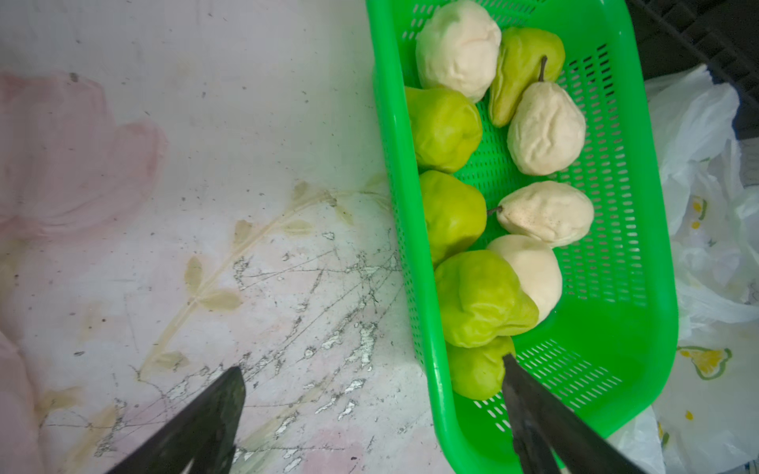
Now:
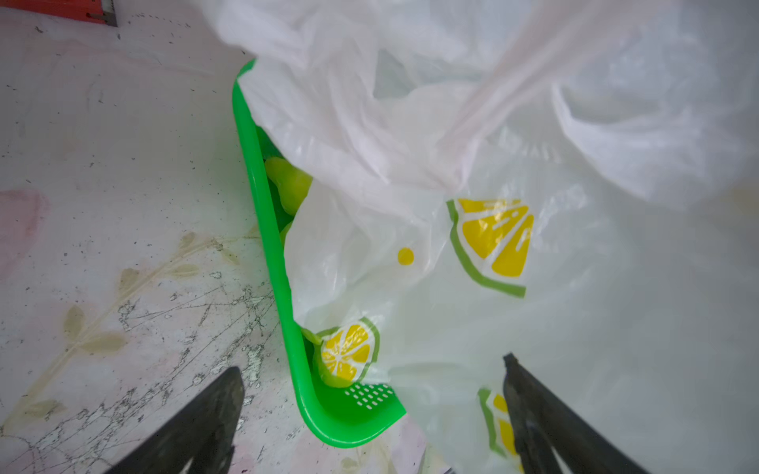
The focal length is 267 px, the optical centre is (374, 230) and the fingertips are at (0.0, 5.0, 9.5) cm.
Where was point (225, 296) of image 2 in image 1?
[338, 262]
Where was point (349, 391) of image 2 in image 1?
[481, 404]
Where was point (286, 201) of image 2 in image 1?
[421, 145]
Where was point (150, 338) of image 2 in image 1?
[264, 300]
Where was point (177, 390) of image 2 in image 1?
[289, 361]
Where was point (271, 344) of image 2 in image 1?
[385, 324]
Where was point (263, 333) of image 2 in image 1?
[377, 310]
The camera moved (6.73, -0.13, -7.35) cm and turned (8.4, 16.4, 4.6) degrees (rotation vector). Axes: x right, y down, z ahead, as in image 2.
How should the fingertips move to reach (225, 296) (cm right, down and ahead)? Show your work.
Match in image 1: (338, 262)
Lens distortion: small
With the camera's turn undone = (338, 262) rotated by (-8.4, -16.4, -4.6) degrees = (257, 314)
Shift in x = 257 - 225 = 32 px
Pixels from centre = 257 - 374 = -117 px
Depth = (focal length * move right - pixels from centre * move ahead) / shift = (267 * 6.73 - (-117) * (-7.35)) / 32 = (1796.91 - 859.95) / 32 = 936.96 / 32 = 29.3 cm
Right of the camera ~ -16.3 cm
Down from the camera ~ 6.9 cm
Offset = (right, down, depth) - fingertips = (-16.3, 6.9, 29.3) - (0.0, 5.0, 9.5) = (-16.3, 1.9, 19.8) cm
Between the fingers? no
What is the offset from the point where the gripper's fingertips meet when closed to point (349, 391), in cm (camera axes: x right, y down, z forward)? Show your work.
Match in image 1: (481, 404)
Lens distortion: small
With the camera's turn undone = (481, 404) rotated by (-8.4, -16.4, -4.6) degrees = (421, 442)
Shift in x = 421 - 349 = 72 px
Pixels from centre = 421 - 374 = 47 px
Depth = (focal length * move right - pixels from centre * move ahead) / shift = (267 * 6.73 - 47 * (-7.35)) / 72 = (1796.91 - (-345.45)) / 72 = 2142.36 / 72 = 29.8 cm
Right of the camera ~ -2.8 cm
Down from the camera ~ 16.9 cm
Offset = (right, down, depth) - fingertips = (-2.8, 16.9, 29.8) - (0.0, 5.0, 9.5) = (-2.8, 11.9, 20.3) cm
Between the fingers? no
